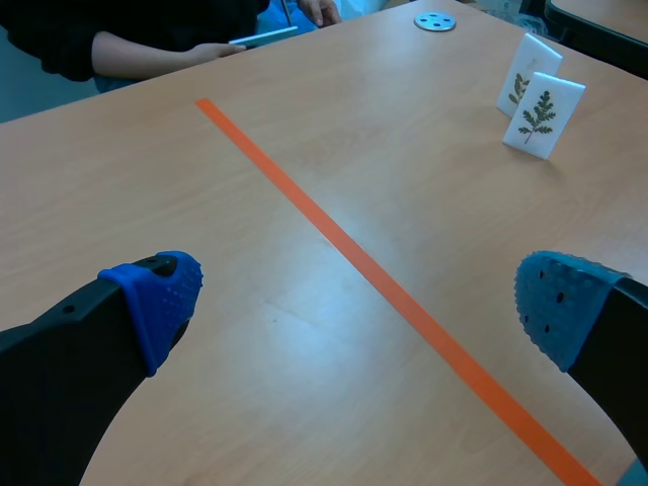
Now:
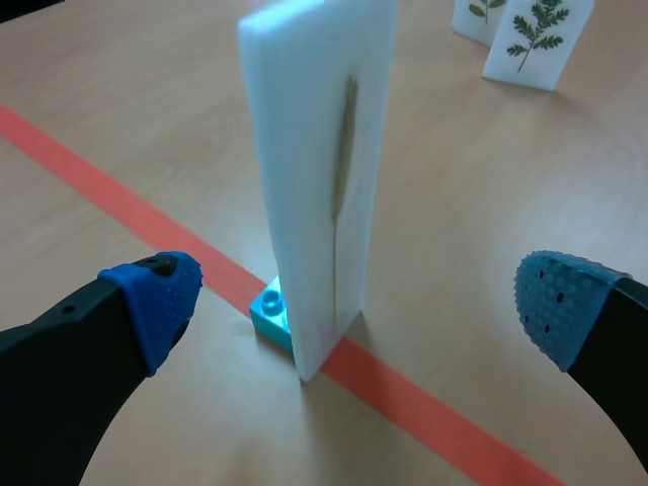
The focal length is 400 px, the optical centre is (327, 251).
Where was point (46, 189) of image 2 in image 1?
[239, 159]
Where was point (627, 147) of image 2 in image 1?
[570, 202]
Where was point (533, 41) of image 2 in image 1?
[534, 126]
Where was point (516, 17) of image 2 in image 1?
[525, 111]
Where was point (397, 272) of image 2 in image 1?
[404, 235]
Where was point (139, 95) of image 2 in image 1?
[291, 117]
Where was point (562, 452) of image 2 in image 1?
[453, 322]
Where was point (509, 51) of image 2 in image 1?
[520, 130]
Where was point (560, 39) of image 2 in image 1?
[550, 129]
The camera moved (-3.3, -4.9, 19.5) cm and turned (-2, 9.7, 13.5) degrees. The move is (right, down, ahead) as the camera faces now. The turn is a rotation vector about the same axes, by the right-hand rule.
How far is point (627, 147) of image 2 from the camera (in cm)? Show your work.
Match in image 1: (570, 202)
Lens distortion: small
With the camera's turn undone = (570, 202) rotated by (2, -9.7, -13.5) degrees = (469, 148)
Disparity in x = 469 - 627 = -158 px
Pixels from centre = 469 - 327 = 142 px
Depth = (focal length × move right - pixels from centre × move ahead) / disparity = (400 × (-3.3) - 142 × 19.5) / (-158) = (-1320 - 2769) / (-158) = -4089 / (-158) = 25.9 cm
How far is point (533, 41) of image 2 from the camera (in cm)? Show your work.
Match in image 1: (534, 126)
Lens distortion: small
With the camera's turn undone = (534, 126) rotated by (2, -9.7, -13.5) degrees = (423, 84)
Disparity in x = 423 - 533 = -110 px
Pixels from centre = 423 - 327 = 96 px
Depth = (focal length × move right - pixels from centre × move ahead) / disparity = (400 × (-3.3) - 96 × 19.5) / (-110) = (-1320 - 1872) / (-110) = -3192 / (-110) = 29.0 cm
